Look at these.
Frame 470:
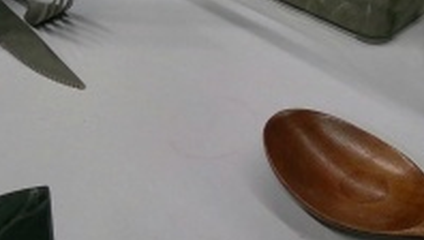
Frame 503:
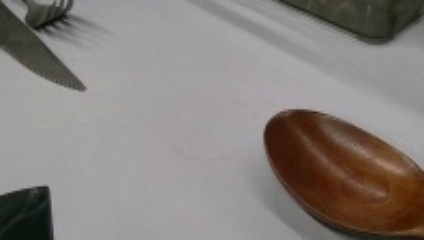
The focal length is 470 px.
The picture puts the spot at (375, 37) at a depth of 0.229 m.
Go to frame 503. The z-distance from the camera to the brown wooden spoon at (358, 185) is 0.154 m.
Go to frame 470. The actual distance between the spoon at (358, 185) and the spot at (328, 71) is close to 0.079 m.
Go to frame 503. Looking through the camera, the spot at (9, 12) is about 0.305 m away.
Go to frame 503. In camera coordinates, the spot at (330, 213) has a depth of 0.151 m.
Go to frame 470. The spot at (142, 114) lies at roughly 0.214 m from the camera.
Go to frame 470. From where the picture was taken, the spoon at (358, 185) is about 0.154 m away.
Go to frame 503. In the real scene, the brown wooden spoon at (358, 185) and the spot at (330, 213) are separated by 0.014 m, point to point.
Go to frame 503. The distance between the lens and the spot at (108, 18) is 0.286 m.
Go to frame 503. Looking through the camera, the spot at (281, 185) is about 0.172 m away.
